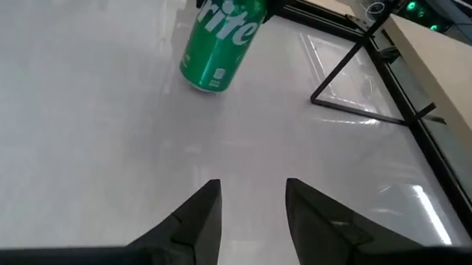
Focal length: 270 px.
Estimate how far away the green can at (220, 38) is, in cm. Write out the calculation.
Physical size ≈ 6.2 cm
Opposite edges: (194, 25), (246, 52)
Apparent size = √((246 − 194)² + (52 − 25)²) = 59 px
Depth = focal length × physical size / apparent size = 270 × 6.2 / 59 = 28.4 cm
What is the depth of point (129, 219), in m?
0.224
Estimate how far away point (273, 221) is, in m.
0.271
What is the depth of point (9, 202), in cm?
20.1
